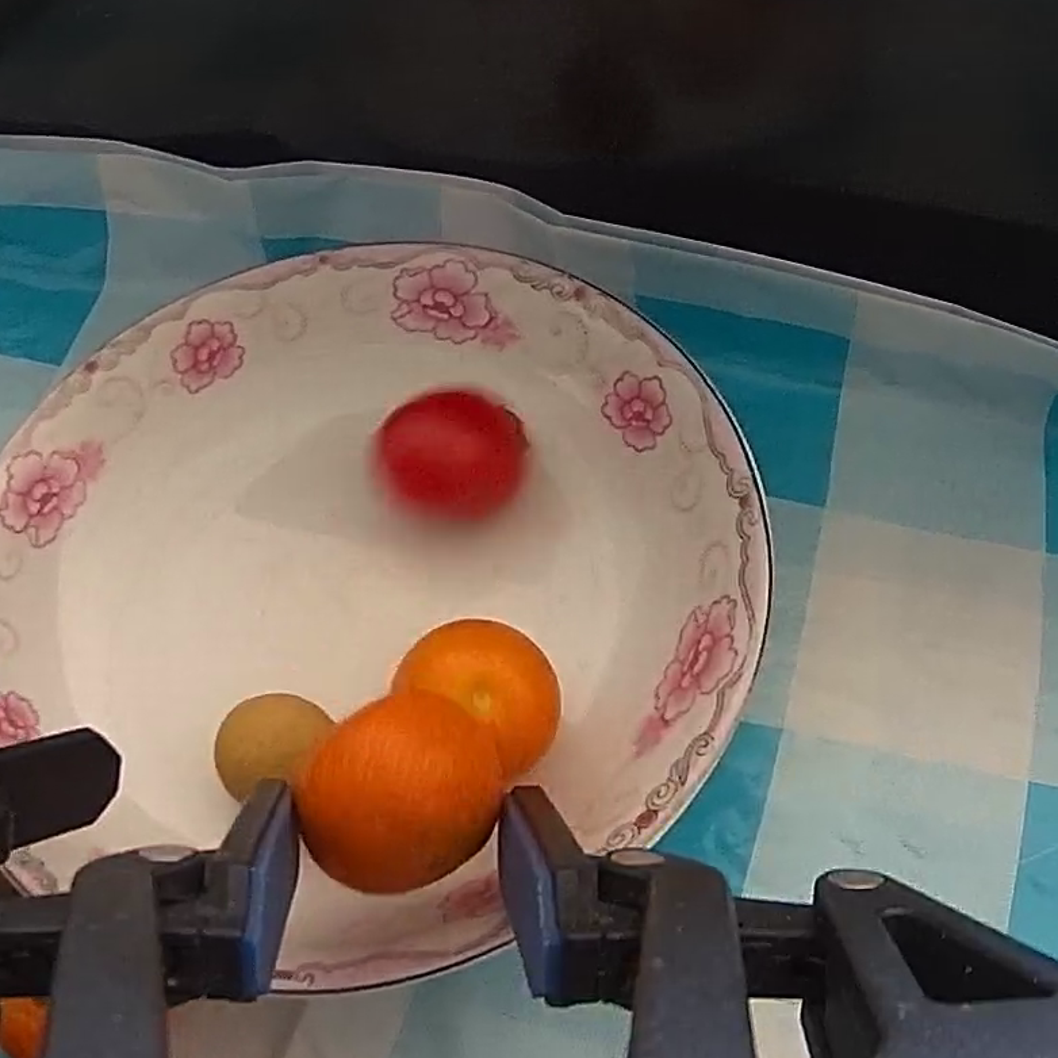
camera proximity the yellow fruit at [267, 738] vs the plate at [142, 447]: the yellow fruit
camera proximity the blurred tomato at [453, 453] vs the orange at [402, 805]: the orange
the blurred tomato at [453, 453] width estimate: 0.036m
